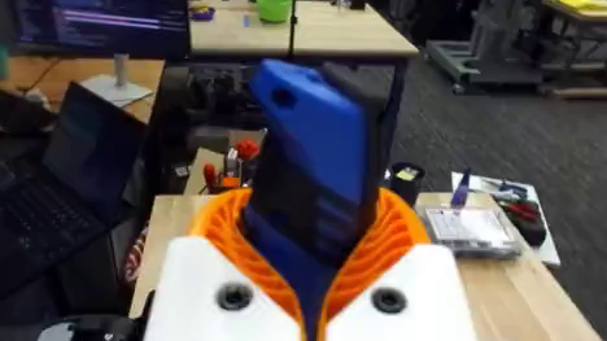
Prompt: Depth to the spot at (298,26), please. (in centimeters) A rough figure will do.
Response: 263 cm

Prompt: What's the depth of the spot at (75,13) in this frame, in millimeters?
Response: 1518 mm

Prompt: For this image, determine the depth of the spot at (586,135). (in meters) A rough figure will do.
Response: 3.66 m

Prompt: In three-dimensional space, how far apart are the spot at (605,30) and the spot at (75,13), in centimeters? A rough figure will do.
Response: 508 cm

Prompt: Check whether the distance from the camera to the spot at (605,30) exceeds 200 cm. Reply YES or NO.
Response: YES

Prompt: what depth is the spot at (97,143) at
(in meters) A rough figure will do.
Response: 0.95 m

